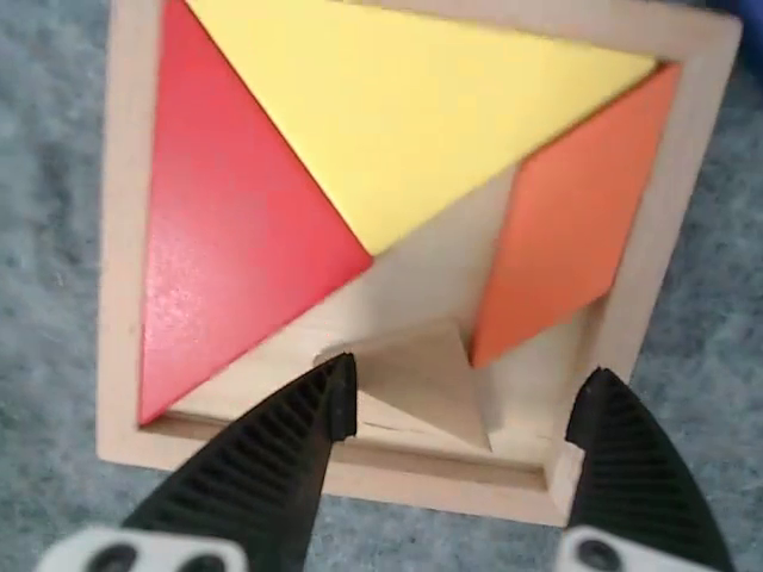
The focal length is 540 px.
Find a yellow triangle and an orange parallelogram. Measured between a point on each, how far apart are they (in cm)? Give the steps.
Yellow triangle: pixel (405, 107), depth: about 11.3 cm
Orange parallelogram: pixel (572, 215), depth: about 11.8 cm
Offset in the image plane: about 4.3 cm
Depth offset = 11.8 - 11.3 = 0.5 cm
Straight-line distance = sqrt(offset in the image plane^2 + depth offset^2) = sqrt(4.3^2 + 0.5^2) = 4.3 cm
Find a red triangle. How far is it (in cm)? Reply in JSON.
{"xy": [228, 228], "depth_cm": 12.0}
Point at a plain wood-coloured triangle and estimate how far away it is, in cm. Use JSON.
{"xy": [423, 381], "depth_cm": 13.5}
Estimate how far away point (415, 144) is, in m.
0.114
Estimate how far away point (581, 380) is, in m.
0.131
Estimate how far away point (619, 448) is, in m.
0.095
